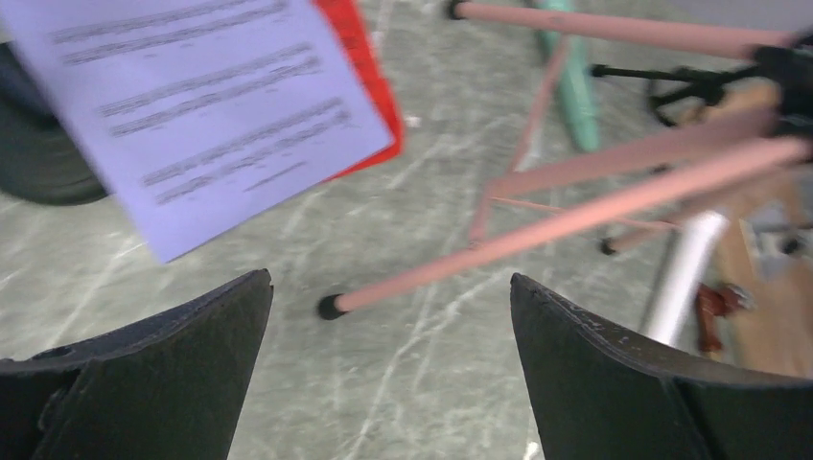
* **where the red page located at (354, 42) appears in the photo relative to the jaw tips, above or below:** above
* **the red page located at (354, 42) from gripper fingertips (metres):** 0.292
